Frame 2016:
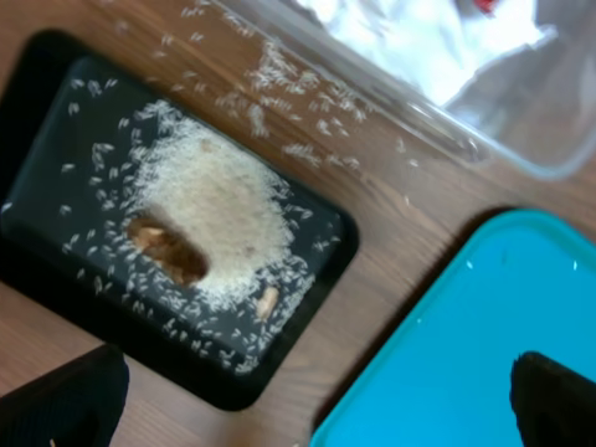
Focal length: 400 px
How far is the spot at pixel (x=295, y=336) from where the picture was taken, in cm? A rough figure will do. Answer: 33 cm
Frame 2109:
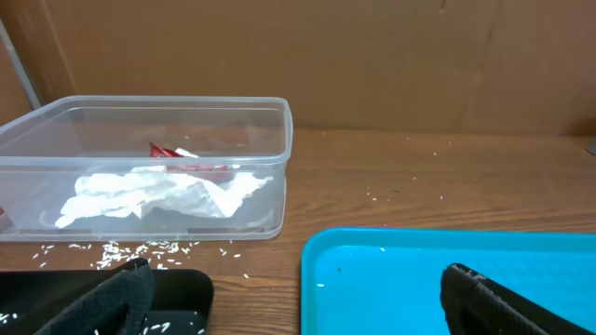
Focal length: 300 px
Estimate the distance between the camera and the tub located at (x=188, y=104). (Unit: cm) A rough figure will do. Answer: 43 cm
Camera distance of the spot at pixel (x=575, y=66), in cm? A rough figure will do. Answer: 55 cm
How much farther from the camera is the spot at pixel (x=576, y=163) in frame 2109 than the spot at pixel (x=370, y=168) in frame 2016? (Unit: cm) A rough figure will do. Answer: 22 cm
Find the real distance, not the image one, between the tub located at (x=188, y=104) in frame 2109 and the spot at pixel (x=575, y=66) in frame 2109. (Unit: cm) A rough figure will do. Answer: 69 cm
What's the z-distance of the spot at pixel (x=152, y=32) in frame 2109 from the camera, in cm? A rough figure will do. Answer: 52 cm
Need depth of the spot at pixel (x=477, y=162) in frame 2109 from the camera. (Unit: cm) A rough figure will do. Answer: 52 cm
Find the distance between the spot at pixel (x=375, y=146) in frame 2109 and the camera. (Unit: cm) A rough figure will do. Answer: 55 cm
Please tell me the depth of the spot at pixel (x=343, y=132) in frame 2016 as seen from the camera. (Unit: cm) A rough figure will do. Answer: 31 cm
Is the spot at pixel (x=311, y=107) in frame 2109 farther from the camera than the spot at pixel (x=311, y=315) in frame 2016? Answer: Yes
